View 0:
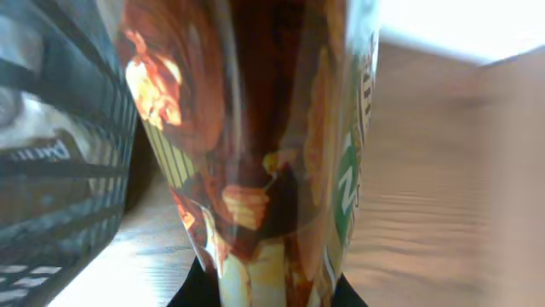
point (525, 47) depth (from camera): 15.4 in
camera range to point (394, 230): 15.3 in
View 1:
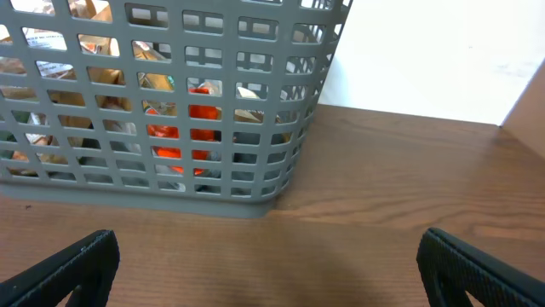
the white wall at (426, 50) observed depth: 21.6 in
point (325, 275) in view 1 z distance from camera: 10.8 in
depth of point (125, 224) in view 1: 11.6 in
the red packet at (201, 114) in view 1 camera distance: 9.3 in
